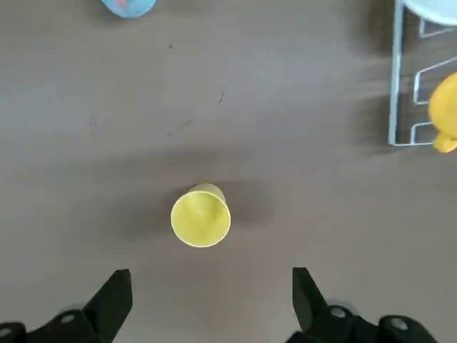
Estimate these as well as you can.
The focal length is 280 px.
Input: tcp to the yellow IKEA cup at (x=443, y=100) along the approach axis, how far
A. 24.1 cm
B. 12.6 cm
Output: B
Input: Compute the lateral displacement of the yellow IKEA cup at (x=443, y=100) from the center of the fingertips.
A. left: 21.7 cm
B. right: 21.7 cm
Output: B
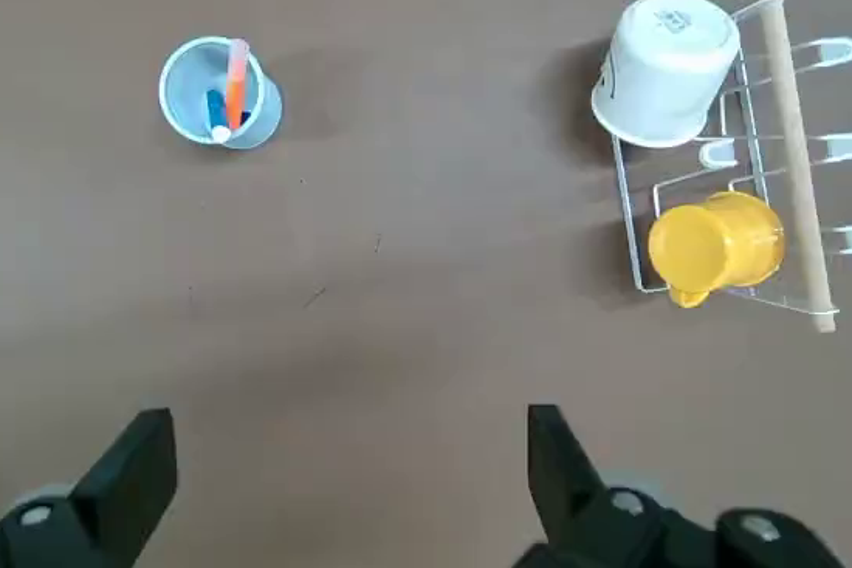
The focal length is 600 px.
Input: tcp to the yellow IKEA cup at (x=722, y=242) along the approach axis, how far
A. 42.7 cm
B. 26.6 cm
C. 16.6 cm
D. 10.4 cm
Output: B
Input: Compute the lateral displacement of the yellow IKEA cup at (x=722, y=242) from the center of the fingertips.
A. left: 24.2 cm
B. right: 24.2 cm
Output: B
